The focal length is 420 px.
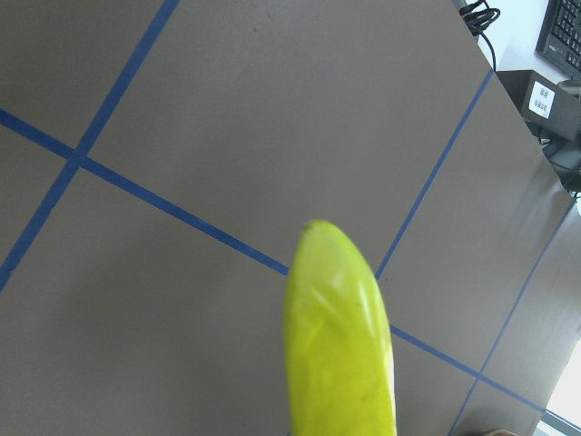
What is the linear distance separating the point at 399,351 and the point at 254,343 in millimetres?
271

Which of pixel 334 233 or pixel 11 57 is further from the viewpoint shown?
pixel 11 57

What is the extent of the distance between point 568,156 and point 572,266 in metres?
0.24

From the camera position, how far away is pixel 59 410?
0.38 meters

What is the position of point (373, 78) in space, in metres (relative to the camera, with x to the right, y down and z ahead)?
(0.097, -0.166, 0.495)

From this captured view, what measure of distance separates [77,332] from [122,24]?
0.876 ft

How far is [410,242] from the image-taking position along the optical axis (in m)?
0.60

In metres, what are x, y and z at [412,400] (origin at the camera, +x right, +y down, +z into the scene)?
(0.204, 0.302, 0.704)

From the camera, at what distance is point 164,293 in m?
0.41

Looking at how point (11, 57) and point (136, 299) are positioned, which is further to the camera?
point (136, 299)

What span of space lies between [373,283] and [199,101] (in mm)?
308

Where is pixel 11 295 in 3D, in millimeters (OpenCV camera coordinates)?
(-227, 62, 341)

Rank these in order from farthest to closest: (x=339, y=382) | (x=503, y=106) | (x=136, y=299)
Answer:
1. (x=503, y=106)
2. (x=136, y=299)
3. (x=339, y=382)

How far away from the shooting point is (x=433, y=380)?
72.5 cm

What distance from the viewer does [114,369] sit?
1.326ft

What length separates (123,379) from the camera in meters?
0.41

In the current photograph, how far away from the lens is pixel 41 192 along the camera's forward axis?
1.101 ft

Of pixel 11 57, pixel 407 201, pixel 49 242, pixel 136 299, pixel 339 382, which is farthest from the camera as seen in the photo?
pixel 407 201

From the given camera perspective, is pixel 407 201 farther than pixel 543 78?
No

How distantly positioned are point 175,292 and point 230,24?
0.26 m

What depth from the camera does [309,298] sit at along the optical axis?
4.80 inches

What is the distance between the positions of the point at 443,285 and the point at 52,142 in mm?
576

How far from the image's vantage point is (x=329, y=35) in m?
0.45
